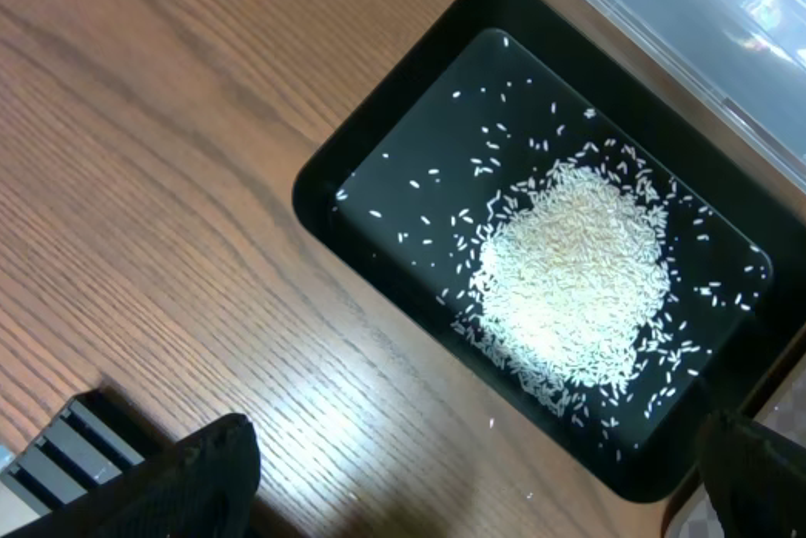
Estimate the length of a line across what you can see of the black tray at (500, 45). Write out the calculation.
Actual size ≈ 28.0 cm
Edges: (384, 80), (749, 391)
Apparent size = √((749 − 384)² + (391 − 80)²) = 480 px
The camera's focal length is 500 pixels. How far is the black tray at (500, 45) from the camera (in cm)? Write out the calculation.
Depth = focal length × actual size ÷ apparent size = 500 × 28.0 ÷ 480 = 29.2 cm
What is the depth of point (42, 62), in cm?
31.1
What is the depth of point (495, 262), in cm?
31.2
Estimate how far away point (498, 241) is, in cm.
31.3
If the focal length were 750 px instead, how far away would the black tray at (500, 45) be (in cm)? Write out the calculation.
Depth = focal length × actual size ÷ apparent size = 750 × 28.0 ÷ 480 = 43.8 cm
